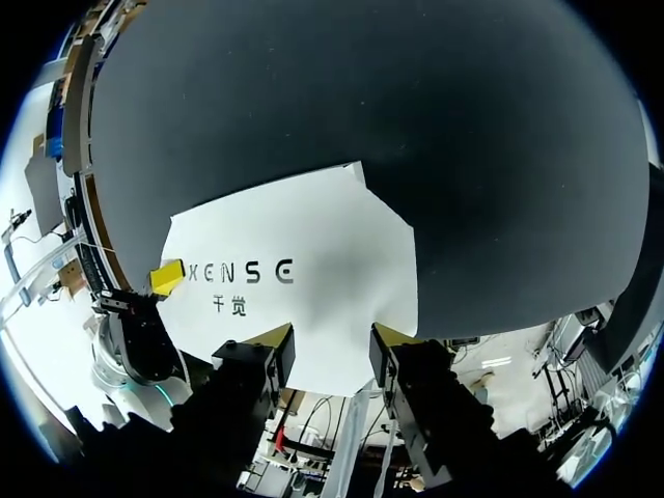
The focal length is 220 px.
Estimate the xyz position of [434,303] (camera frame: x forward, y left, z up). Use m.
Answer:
(0.194, -0.097, -0.052)

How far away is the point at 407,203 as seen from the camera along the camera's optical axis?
163 mm

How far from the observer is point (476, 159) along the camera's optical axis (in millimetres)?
133

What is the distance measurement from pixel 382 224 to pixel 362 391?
101.4 centimetres

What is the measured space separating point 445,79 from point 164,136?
315mm

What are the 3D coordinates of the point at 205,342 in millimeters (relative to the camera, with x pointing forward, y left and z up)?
(158, 115, -83)

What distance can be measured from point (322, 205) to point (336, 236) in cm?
2.2

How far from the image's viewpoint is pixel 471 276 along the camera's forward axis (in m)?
0.17

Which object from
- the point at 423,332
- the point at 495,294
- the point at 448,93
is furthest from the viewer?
the point at 423,332

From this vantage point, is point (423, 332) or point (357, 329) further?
point (423, 332)

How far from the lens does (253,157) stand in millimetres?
178

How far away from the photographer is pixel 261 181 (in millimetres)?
187

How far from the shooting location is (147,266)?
0.32 m

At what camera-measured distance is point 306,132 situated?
0.16 m

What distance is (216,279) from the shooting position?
15.5cm

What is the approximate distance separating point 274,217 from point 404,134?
0.11 metres

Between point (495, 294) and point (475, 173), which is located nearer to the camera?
point (475, 173)

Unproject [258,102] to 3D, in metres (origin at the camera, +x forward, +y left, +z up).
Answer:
(0.154, 0.068, 0.132)

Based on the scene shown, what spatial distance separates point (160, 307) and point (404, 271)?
9.71 inches

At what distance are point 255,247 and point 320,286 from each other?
2.18 inches

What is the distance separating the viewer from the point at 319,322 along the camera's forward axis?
0.13 metres

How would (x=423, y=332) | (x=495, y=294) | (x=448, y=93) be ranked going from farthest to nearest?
(x=423, y=332) > (x=495, y=294) > (x=448, y=93)
